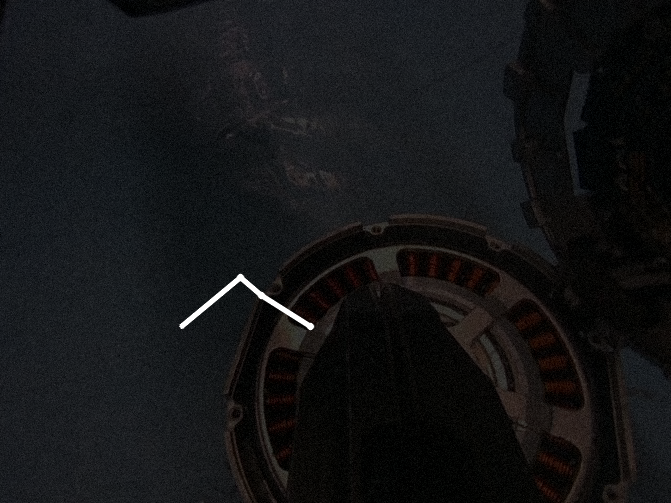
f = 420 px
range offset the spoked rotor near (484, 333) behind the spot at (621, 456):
2.0cm
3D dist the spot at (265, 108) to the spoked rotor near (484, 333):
15.2cm
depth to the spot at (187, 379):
13.9cm
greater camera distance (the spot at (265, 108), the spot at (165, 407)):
the spot at (265, 108)
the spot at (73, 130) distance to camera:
20.8cm
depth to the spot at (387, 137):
18.9cm
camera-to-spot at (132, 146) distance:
19.8cm
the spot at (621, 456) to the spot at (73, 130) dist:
25.0cm
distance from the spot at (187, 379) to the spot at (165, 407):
1.1cm
